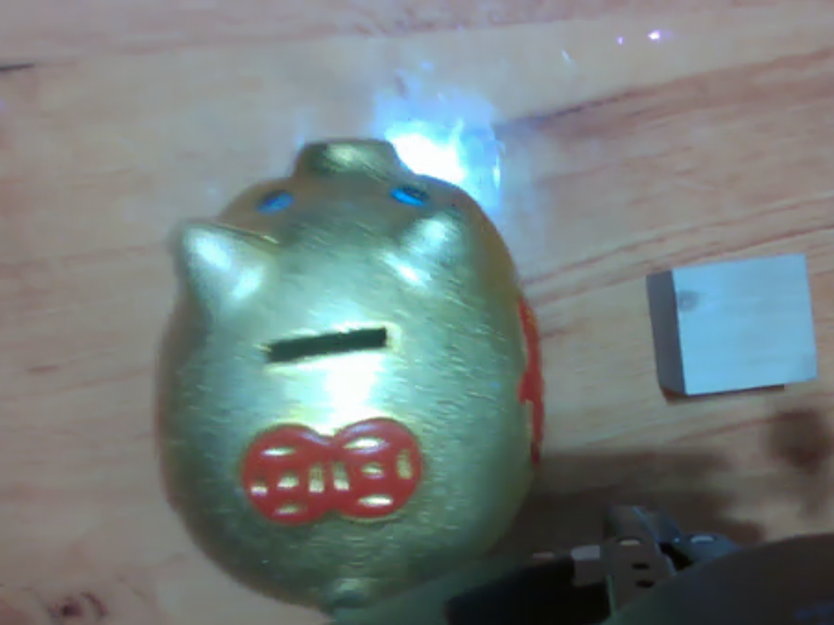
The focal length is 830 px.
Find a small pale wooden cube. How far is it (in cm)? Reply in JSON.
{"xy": [735, 323], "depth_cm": 31.4}
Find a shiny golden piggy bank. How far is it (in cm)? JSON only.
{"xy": [344, 369], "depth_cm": 23.8}
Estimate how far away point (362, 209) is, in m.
0.258
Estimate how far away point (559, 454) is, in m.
0.362
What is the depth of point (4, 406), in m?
0.351
